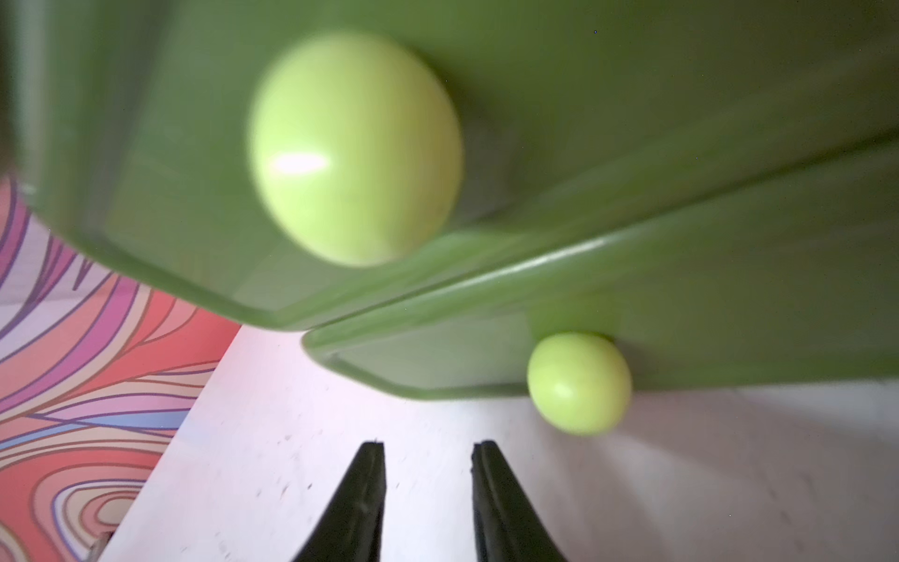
[request] Looking at this photo, what's the depth of the round light-green knob at <578, 373>?
[reply] 0.080 m
[request] Give the two-axis move, ignoring depth, that centers the gripper on the round light-green knob at <578, 373>.
[reply] 0.036 m to the right / 0.032 m up
